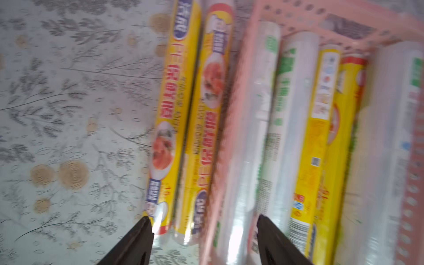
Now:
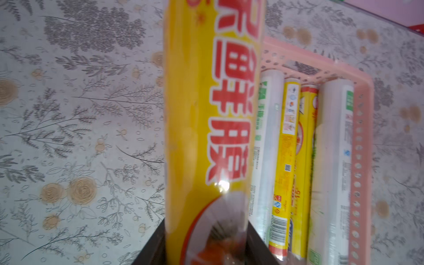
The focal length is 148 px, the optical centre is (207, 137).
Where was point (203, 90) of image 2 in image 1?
moved
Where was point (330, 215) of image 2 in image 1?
[372, 226]
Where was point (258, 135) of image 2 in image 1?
[279, 118]
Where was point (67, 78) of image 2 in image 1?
[55, 47]
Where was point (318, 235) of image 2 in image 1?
[351, 249]
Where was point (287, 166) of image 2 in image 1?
[315, 160]
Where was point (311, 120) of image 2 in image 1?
[353, 101]
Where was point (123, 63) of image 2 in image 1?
[117, 28]
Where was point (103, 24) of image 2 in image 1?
out of view
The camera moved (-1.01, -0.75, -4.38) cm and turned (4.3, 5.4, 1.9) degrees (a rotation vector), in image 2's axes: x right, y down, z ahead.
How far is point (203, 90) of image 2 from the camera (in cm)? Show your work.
Match in image 1: it moved, so can't triangulate
Estimated depth ~ 5.6 cm
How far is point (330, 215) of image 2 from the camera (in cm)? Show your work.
Match in image 1: (372, 226)
Lens distortion: small, but non-square pixels can throw off triangulation
Estimated depth ~ 22.6 cm
